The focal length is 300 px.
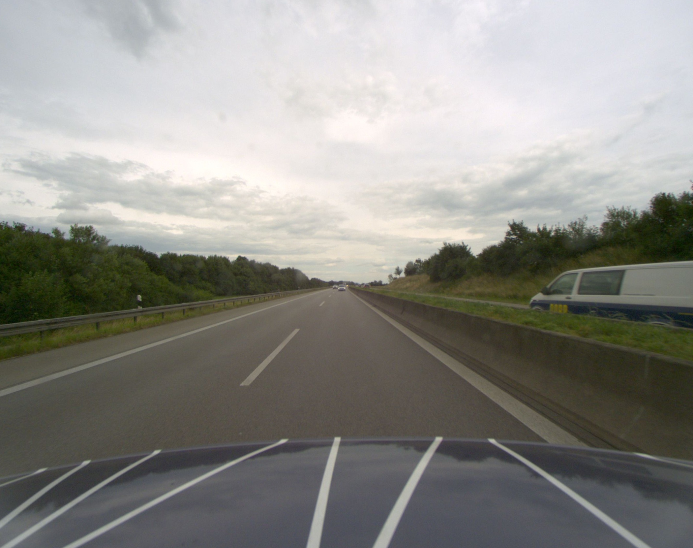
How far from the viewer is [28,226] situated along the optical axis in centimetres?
3927

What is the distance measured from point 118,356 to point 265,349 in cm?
371

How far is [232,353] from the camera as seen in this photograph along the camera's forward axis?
7412 millimetres

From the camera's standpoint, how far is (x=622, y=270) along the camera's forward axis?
2519cm

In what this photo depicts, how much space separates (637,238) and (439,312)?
90.1ft

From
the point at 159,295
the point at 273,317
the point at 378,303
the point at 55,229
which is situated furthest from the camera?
the point at 159,295

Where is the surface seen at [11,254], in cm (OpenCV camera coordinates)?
(-3184, -177, 2767)

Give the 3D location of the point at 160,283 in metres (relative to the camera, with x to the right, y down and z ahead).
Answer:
(-28.22, 1.54, 44.46)

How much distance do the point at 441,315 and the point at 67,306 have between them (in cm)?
3600

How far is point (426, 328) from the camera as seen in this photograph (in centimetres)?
895

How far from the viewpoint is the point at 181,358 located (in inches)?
277

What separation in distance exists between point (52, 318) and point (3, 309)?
4.13m

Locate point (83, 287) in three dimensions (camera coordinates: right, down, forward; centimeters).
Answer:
(-2815, 146, 3119)

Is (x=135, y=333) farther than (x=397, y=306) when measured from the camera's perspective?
No

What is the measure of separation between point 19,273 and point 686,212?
5196 cm

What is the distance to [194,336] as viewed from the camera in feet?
33.7

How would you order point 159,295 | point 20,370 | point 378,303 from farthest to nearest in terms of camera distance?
point 159,295, point 378,303, point 20,370

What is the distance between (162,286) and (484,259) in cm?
4916

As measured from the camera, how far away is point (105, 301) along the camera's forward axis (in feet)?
111

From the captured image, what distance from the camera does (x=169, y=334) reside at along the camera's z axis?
10922mm

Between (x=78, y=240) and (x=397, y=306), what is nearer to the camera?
(x=397, y=306)

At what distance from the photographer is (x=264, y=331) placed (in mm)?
10903

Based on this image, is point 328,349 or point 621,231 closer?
point 328,349
